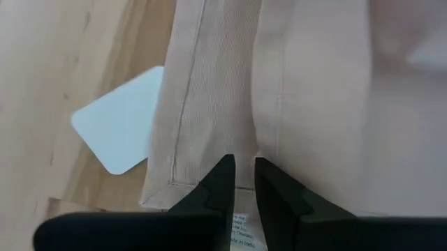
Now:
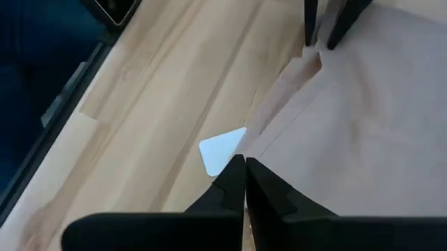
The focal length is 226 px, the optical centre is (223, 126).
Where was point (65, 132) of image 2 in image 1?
out of view
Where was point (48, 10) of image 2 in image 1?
out of view
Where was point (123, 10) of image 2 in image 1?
out of view
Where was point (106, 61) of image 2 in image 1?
out of view
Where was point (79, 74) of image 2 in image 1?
out of view
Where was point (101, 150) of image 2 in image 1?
out of view
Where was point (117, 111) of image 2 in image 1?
out of view
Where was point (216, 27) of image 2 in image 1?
out of view
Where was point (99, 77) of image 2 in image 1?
out of view
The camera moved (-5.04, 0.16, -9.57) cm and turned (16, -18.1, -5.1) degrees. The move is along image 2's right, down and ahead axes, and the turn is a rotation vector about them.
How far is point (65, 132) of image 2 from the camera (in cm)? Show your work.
Same point in image 1: out of view, so can't triangulate
Depth ≈ 24.1 cm
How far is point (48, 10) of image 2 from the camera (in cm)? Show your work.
Same point in image 1: out of view, so can't triangulate
Depth ≈ 55.9 cm
